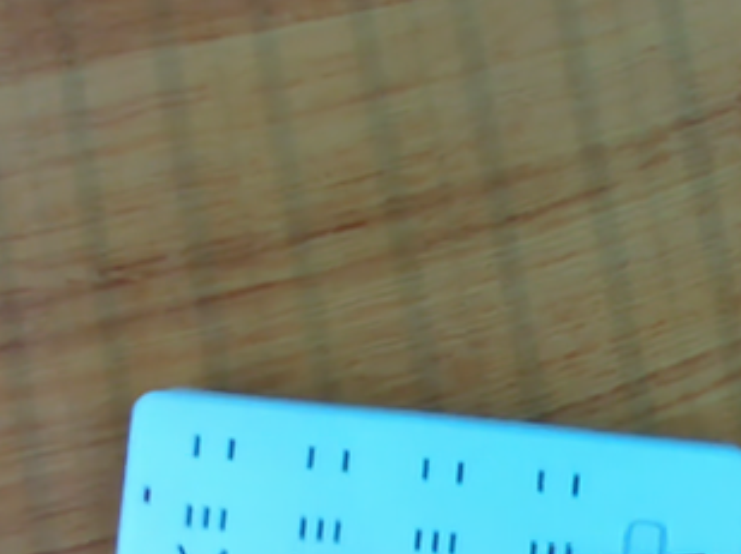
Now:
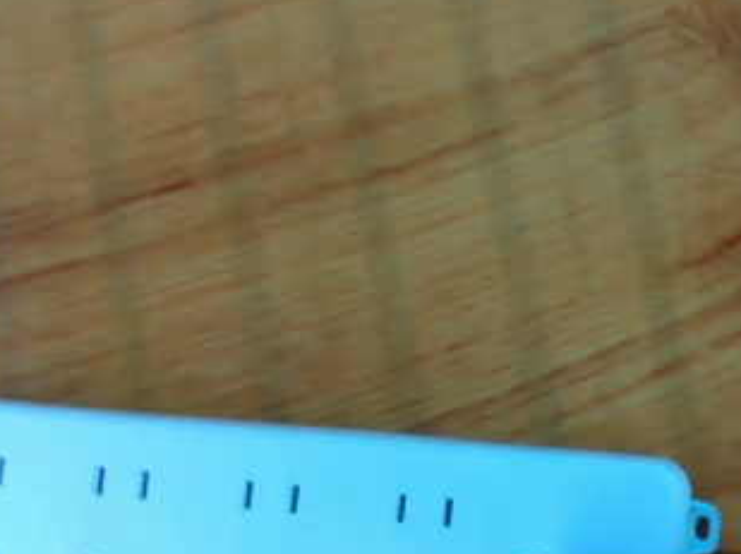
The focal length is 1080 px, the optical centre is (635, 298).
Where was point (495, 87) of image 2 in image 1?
[603, 153]
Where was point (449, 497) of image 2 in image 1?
[576, 473]
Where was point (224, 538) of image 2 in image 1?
[406, 500]
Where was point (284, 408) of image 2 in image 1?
[438, 401]
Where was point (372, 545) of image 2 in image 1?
[518, 508]
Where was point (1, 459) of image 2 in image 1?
[232, 440]
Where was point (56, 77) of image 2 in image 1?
[252, 136]
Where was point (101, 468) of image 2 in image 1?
[312, 448]
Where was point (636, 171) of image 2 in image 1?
[713, 222]
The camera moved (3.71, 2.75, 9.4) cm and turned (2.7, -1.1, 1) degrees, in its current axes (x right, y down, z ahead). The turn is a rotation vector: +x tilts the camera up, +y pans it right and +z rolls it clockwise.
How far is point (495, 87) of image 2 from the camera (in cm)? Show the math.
Match in image 1: (603, 153)
Lens distortion: small
Without the rotation = (603, 153) rotated by (-2.7, 1.1, -1) degrees = (622, 205)
Parallax in x = 622 - 495 = 127 px
Pixels from centre = 622 - 635 = -13 px
Depth = (focal length * move right - pixels from centre * move ahead) / parallax = (1080 * 3.71 - (-13) * 9.4) / 127 = (4006.8 - (-122.2)) / 127 = 4129 / 127 = 32.5 cm
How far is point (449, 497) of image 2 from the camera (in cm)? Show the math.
Match in image 1: (576, 473)
Lens distortion: small
Without the rotation = (576, 473) rotated by (-2.7, 1.1, -1) degrees = (600, 526)
Parallax in x = 600 - 449 = 151 px
Pixels from centre = 600 - 635 = -35 px
Depth = (focal length * move right - pixels from centre * move ahead) / parallax = (1080 * 3.71 - (-35) * 9.4) / 151 = (4006.8 - (-329)) / 151 = 4335.8 / 151 = 28.7 cm
